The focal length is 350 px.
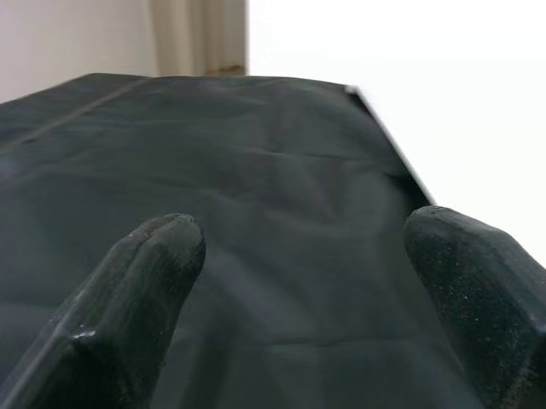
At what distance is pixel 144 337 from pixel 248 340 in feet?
0.308

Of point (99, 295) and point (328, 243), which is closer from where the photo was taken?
point (99, 295)

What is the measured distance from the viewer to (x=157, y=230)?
0.079 m

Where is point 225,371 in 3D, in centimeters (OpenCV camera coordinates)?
(-2.0, 6.7, 13.7)

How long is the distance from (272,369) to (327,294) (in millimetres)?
49

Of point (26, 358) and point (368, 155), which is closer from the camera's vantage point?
point (26, 358)

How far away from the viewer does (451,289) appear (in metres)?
0.079

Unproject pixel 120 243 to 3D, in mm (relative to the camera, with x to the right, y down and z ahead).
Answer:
(-33, 8, 73)

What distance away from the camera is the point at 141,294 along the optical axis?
0.064 meters

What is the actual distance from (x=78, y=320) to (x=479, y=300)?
0.074 meters

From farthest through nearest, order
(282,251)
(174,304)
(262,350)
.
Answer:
1. (282,251)
2. (262,350)
3. (174,304)

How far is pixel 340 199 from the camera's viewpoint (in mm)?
262

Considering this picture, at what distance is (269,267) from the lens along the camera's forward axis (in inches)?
7.41

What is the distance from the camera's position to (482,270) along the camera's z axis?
6.8 centimetres

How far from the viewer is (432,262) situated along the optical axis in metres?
0.086

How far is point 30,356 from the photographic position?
0.054 m

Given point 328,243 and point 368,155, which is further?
point 368,155

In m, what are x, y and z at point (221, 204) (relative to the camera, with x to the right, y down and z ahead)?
(-0.037, 0.000, 0.236)

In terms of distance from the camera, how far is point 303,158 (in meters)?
0.314

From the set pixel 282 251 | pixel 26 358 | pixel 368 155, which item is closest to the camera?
pixel 26 358

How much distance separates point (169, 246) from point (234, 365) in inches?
3.27

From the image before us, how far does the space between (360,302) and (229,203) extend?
11.2cm

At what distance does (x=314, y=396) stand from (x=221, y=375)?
0.037 m
